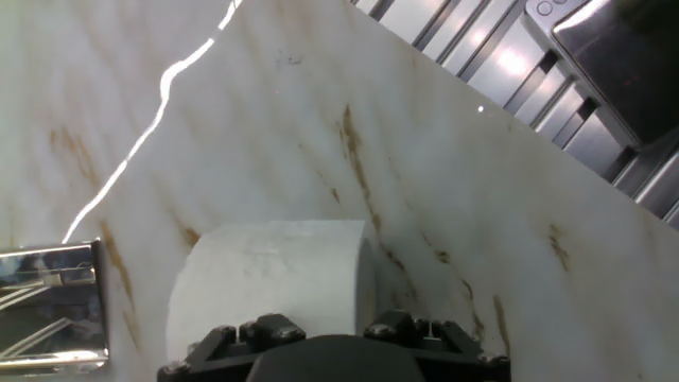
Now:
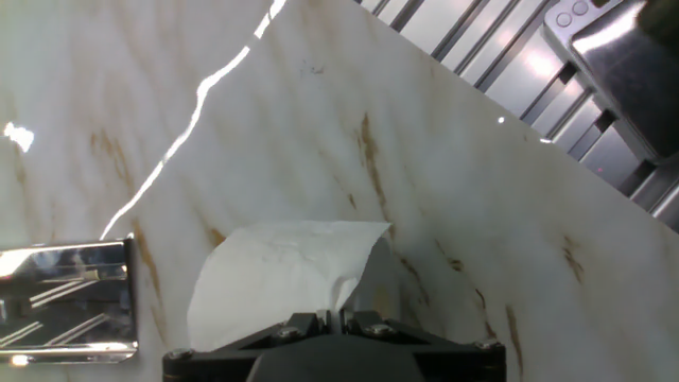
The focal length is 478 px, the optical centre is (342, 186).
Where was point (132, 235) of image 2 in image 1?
[99, 237]
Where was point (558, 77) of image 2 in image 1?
[539, 66]
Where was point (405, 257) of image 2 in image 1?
[391, 250]
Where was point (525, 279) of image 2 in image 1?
[512, 269]
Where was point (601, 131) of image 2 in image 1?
[583, 118]
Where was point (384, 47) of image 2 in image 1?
[364, 36]
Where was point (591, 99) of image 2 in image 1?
[573, 87]
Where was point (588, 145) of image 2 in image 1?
[571, 133]
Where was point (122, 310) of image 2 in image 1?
[92, 317]
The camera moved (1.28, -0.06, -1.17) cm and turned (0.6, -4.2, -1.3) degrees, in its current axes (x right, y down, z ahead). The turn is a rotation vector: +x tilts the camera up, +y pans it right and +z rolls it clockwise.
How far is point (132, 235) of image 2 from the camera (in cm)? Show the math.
Match in image 1: (99, 237)
Lens distortion: small
With the camera's turn undone = (99, 237) rotated by (-0.6, 4.2, 1.3) degrees = (140, 235)
Shift in x = 140 - 132 = 8 px, too small to triangulate
Depth by eye ≈ 41.3 cm
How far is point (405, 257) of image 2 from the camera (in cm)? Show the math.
Match in image 1: (391, 250)
Lens distortion: small
With the camera's turn undone = (391, 250) rotated by (-0.6, 4.2, 1.3) degrees = (425, 257)
Shift in x = 425 - 405 = 20 px
Pixels from centre = 425 - 342 = 83 px
Depth = (focal length · move right - pixels from centre · move ahead) / shift = (478 · 1.28 - 83 · (-1.17)) / 20 = (611.84 - (-97.11)) / 20 = 708.95 / 20 = 35.4 cm
